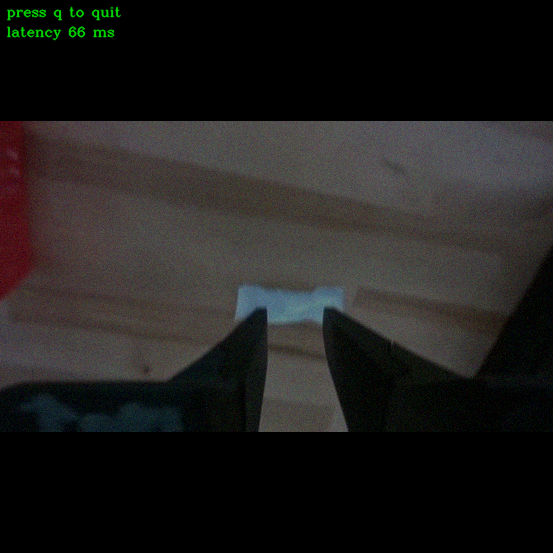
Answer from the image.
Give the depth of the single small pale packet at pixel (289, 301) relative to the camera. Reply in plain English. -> The single small pale packet at pixel (289, 301) sits about 15.7cm away.
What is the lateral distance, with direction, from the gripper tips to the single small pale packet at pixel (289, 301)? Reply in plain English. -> 0.3cm left to line up with the single small pale packet at pixel (289, 301).
